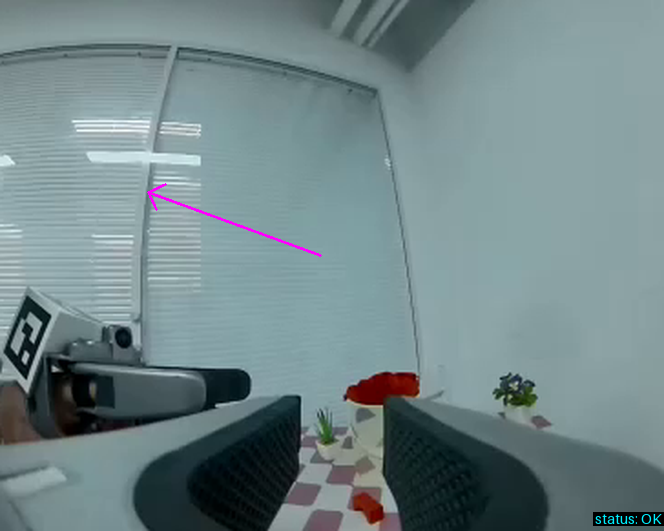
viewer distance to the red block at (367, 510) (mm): 403
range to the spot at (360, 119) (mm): 1330
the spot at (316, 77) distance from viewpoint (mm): 1270
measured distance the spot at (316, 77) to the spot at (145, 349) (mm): 1436
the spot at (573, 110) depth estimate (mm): 686
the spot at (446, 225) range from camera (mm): 1344
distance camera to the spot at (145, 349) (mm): 780
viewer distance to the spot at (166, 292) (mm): 844
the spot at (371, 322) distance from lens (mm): 1129
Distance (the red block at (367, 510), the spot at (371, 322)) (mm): 763
